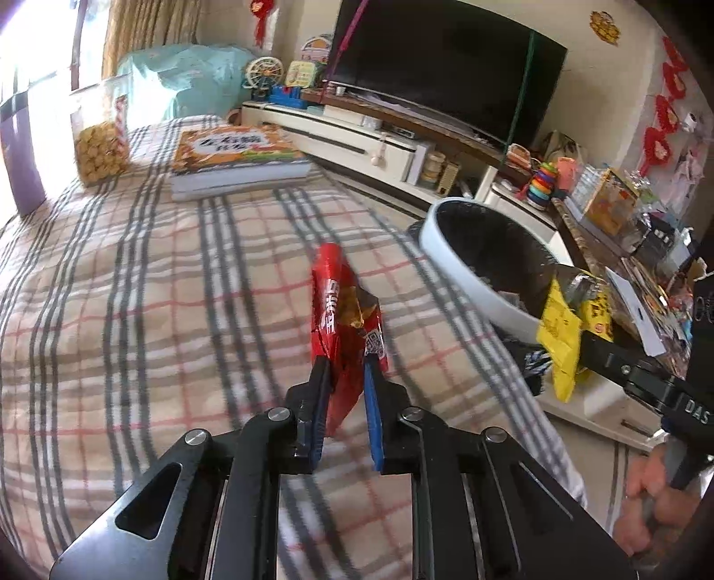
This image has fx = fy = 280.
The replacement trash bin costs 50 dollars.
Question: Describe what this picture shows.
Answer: A black gripper reaches toward a shiny red wrapper on a cloth-covered surface, with a bin, a large TV and assorted household items beyond, and a second gripper holding a yellow wrapper at the right.

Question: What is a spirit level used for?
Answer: A spirit level is used to check whether a surface is perfectly horizontal or vertical.

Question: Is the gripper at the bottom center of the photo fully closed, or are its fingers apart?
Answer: Open, with its fingers apart

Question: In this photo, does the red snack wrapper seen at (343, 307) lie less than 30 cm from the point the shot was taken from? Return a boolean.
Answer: True

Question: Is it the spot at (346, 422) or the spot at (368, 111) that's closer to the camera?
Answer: The spot at (346, 422).

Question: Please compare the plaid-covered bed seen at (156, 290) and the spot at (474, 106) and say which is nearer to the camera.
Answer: The plaid-covered bed seen at (156, 290).

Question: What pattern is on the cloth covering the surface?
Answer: A plaid pattern

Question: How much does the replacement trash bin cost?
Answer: 50 dollars

